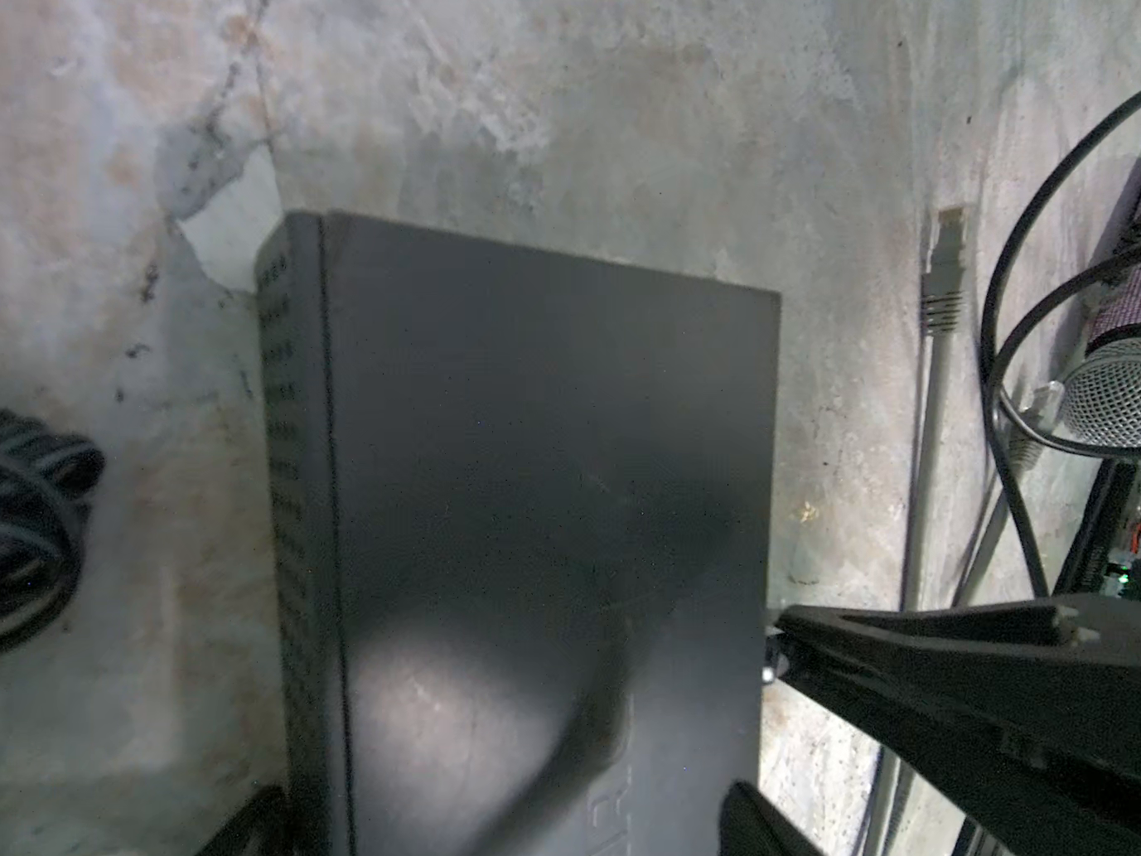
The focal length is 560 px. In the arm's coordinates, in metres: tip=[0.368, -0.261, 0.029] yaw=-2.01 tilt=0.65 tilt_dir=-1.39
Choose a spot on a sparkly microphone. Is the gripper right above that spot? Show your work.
Sparkly microphone: at (1133, 393)
Spot straight below the gripper: (501, 810)
Error right in the picture ≈ 0.378 m
Error up in the picture ≈ 0.074 m
Picture right, in the arm's axes = (cos(yaw), sin(yaw)) = (cos(-2.01), sin(-2.01)) = (-0.425, -0.905)
Picture up, in the arm's axes = (-sin(yaw), cos(yaw)) = (0.905, -0.425)
Move = error right × picture right + error up × picture up = 0.378 × (-0.425, -0.905) + 0.074 × (0.905, -0.425) = (-0.094, -0.374) m
Target = tip + move = (0.368, -0.261) + (-0.094, -0.374) = (0.274, -0.635) m
Length of the move = √((-0.094)² + (-0.374)²) = 0.386 m
Lined up (within 0.02 m)? 0.386 ≥ 0.02, so no
